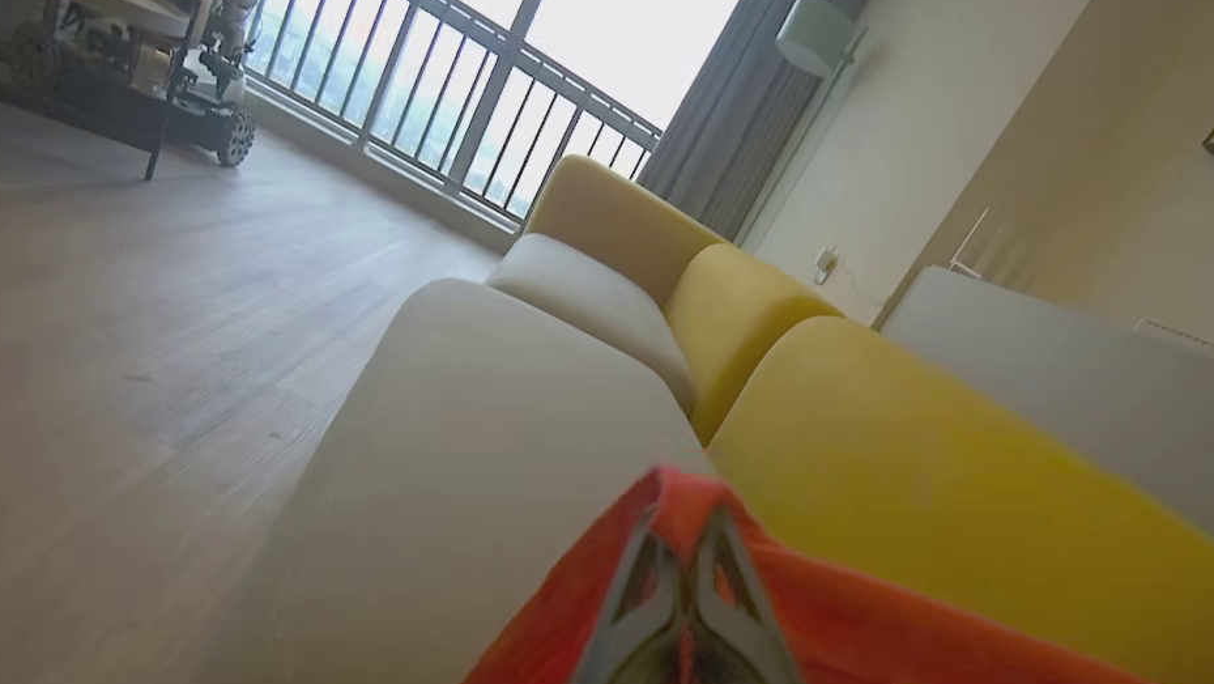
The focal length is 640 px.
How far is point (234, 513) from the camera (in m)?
0.882
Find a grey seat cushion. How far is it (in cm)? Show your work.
Pixel: (550, 276)
Edges: (510, 250), (686, 365)
Size in the image = sqrt((686 - 510)^2 + (365 - 250)^2) = 210 px
Physical size: about 57.8 cm
Depth = focal length * physical size / size in the image = 640 * 57.8 / 210 = 176.2 cm
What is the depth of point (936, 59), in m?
1.940
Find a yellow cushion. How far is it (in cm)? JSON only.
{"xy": [886, 470], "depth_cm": 87.4}
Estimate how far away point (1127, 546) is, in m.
0.575
